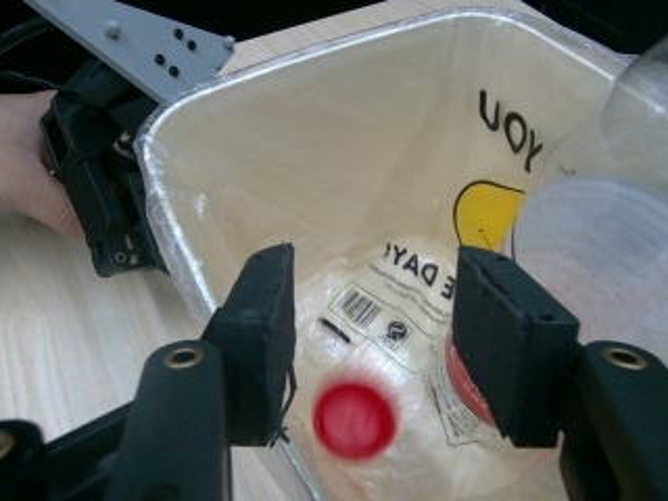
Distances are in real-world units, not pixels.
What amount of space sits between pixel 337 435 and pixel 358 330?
0.188 ft

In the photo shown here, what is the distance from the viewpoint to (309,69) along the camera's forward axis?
167 mm

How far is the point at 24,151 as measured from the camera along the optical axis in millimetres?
230

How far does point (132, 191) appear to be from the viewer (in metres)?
0.232

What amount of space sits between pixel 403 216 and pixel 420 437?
0.398ft

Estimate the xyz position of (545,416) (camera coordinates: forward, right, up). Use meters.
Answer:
(0.074, 0.035, -0.027)

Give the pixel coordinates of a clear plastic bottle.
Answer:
[641, 251]

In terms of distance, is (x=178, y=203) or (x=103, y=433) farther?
(x=178, y=203)

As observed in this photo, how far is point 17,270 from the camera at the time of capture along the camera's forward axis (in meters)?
0.279

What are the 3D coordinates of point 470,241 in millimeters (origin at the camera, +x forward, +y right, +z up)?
(257, 77, 5)

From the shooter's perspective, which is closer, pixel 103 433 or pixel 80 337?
pixel 103 433

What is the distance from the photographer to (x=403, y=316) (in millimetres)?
258

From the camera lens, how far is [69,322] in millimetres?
258

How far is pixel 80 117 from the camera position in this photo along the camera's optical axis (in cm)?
21.8

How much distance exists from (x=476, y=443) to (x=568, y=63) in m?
0.171

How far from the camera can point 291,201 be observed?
20.7cm

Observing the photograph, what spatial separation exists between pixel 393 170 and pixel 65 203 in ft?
0.565
